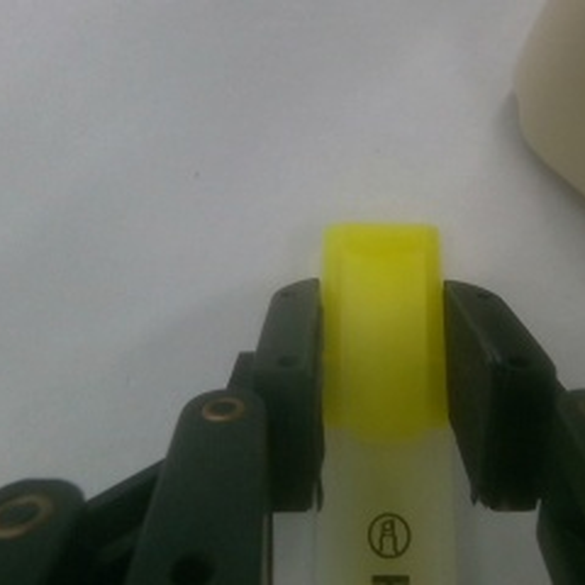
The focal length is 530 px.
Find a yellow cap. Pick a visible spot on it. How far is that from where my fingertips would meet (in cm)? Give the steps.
Where the fingertips would meet: at (376, 327), depth ~ 11.4 cm
Yellow cap: at (379, 281), depth ~ 8.8 cm
Forward = object depth - fingertip depth = 8.8 - 11.4 = -2.6 cm
Right of the fingertips ~ -0.2 cm
Down from the fingertips ~ -0.9 cm
Straight-line distance = sqrt(forward**2 + right**2 + down**2) = sqrt((-2.6)**2 + (-0.2)**2 + (-0.9)**2) = 2.8 cm
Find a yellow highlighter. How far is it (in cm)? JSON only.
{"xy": [386, 510], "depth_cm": 8.1}
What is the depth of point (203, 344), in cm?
11.1
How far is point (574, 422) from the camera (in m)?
0.066
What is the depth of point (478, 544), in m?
0.104
